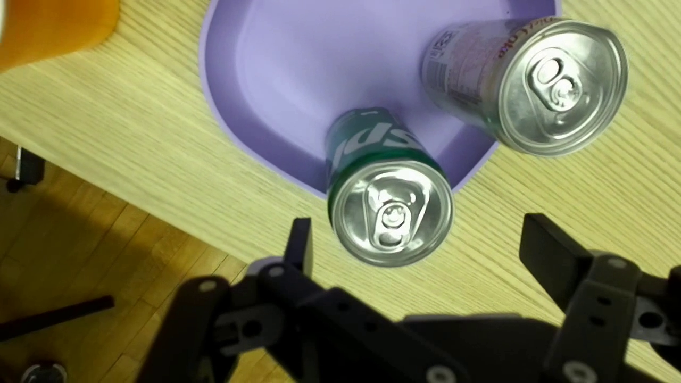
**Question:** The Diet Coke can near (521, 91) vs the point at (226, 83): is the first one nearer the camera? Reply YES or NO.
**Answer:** YES.

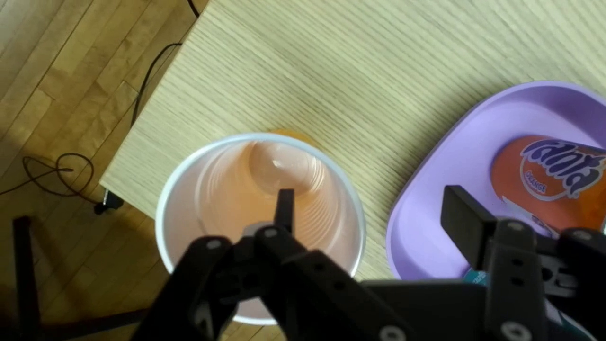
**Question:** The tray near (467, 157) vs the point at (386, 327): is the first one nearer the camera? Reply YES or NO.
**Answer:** NO.

